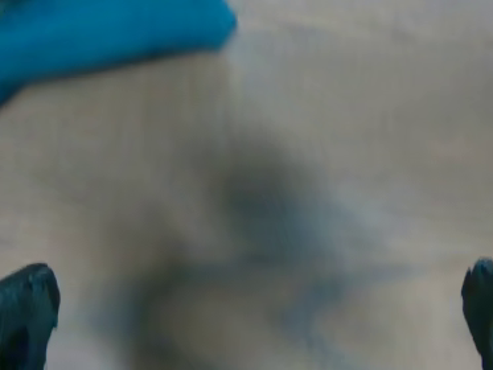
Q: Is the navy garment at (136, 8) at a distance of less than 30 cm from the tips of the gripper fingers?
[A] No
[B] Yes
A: [B]
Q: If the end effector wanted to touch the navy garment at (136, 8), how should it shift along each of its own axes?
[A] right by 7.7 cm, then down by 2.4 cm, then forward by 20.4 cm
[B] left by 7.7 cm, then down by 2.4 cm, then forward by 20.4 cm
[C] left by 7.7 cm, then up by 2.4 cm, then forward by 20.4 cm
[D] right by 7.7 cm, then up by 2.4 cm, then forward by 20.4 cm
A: [C]
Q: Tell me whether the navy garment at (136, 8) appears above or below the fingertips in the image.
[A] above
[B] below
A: [A]
